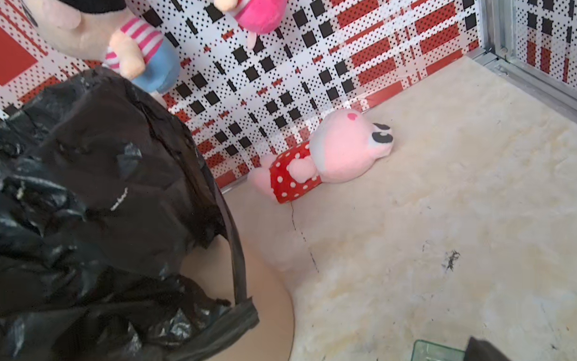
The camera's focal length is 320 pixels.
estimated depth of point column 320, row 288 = 0.382 m
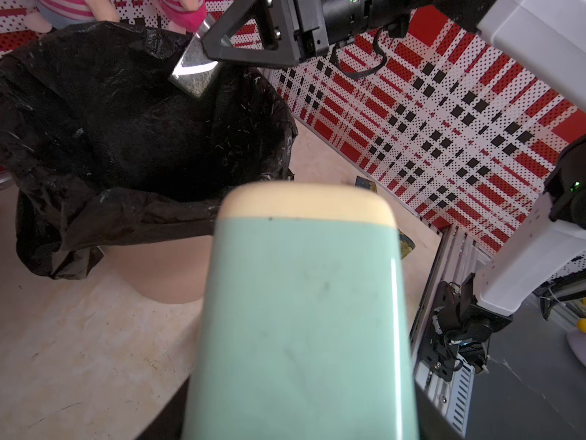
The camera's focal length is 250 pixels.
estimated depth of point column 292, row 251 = 0.063 m
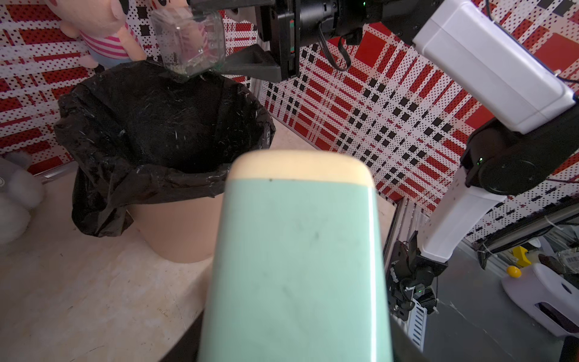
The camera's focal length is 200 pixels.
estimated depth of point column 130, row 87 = 0.303 m
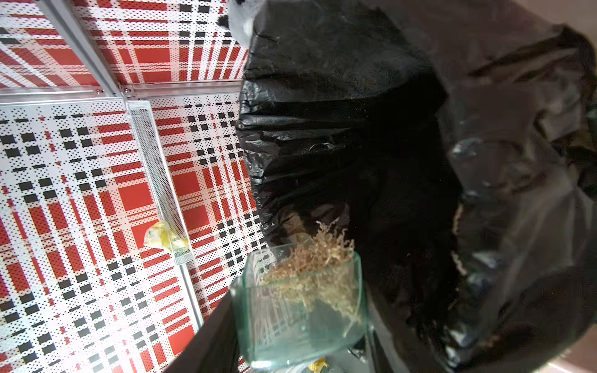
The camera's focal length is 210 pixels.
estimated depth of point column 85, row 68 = 0.499 m
